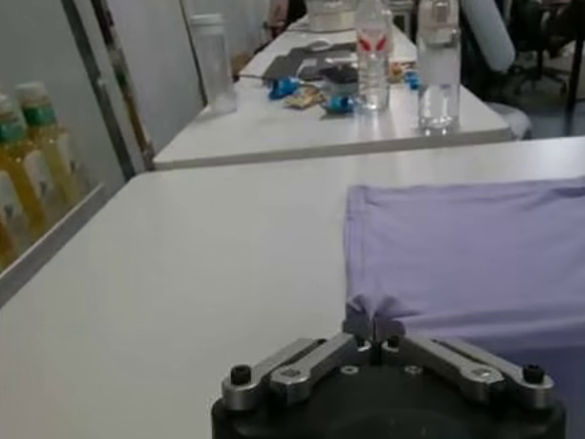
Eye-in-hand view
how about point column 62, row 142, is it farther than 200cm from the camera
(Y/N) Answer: N
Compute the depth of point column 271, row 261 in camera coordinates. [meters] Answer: Point column 271, row 261 lies at roughly 0.444m from the camera.
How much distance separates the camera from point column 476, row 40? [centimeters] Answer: In camera coordinates, point column 476, row 40 has a depth of 207.6cm.
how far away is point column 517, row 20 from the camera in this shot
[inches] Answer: Point column 517, row 20 lies at roughly 128.8in from the camera.
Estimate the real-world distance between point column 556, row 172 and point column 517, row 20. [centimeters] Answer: The estimated distance from point column 517, row 20 to point column 556, row 172 is 345.4cm.
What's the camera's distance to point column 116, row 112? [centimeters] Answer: The camera sees point column 116, row 112 at a depth of 203.0cm.
